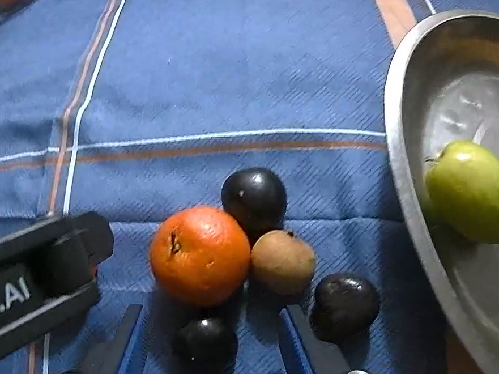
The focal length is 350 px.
What's the brown fruit's width? Use centimetres. Number only. Answer: 3
Tell me how far into the scene the small dark plum sits, measured from the camera. Use centimetres. Number only. Answer: 13
What's the depth of the metal tray in this frame? Use centimetres. Number only. Answer: 12
Q: distance between the metal tray at (399, 153) and the small dark plum at (204, 340)? Use centimetres. Number only. Answer: 11
